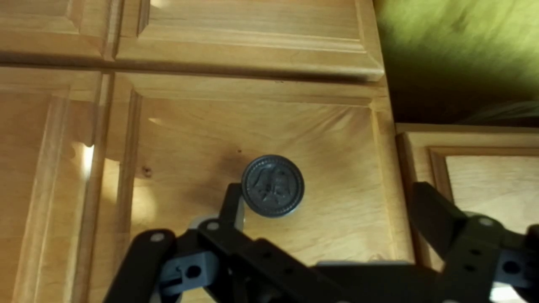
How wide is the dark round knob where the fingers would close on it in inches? 1.2 inches
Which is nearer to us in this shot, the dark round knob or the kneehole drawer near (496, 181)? the dark round knob
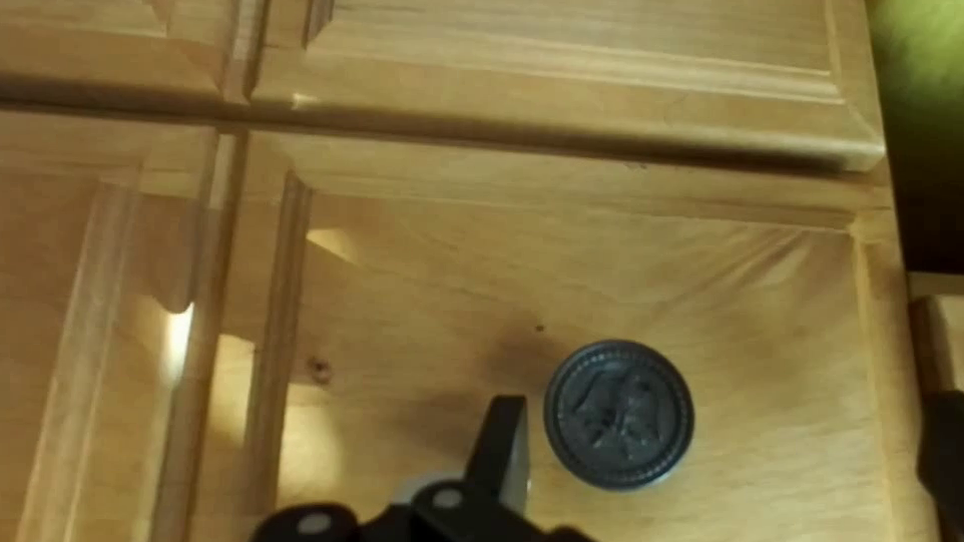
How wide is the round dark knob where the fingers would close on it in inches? 1.2 inches
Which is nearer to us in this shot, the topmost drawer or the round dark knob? the round dark knob
